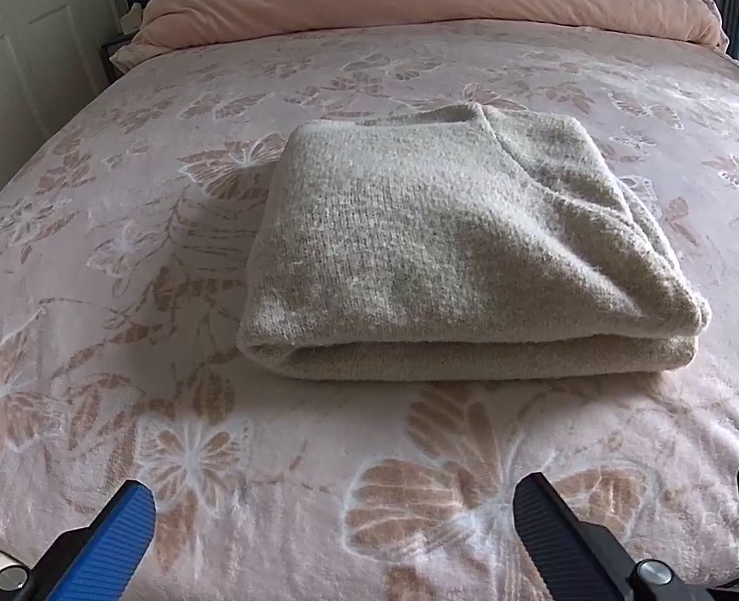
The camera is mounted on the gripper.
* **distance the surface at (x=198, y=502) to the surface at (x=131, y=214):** 289 mm
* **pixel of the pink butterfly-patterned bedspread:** (x=302, y=459)
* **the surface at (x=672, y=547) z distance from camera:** 173 mm
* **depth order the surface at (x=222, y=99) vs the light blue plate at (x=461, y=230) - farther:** no light blue plate visible
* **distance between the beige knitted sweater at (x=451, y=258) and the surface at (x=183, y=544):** 191 mm
